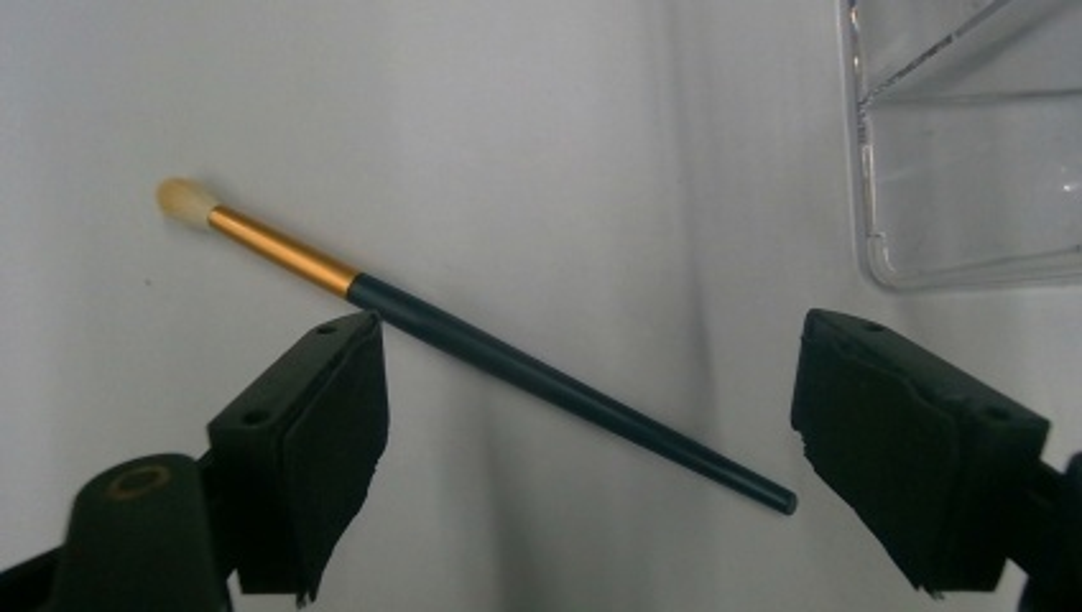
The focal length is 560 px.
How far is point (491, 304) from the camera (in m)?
0.126
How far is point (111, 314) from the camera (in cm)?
12.6
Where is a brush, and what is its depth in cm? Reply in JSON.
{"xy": [511, 360], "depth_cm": 12.1}
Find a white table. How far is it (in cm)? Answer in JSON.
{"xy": [422, 116], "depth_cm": 12.7}
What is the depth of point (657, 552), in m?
0.124
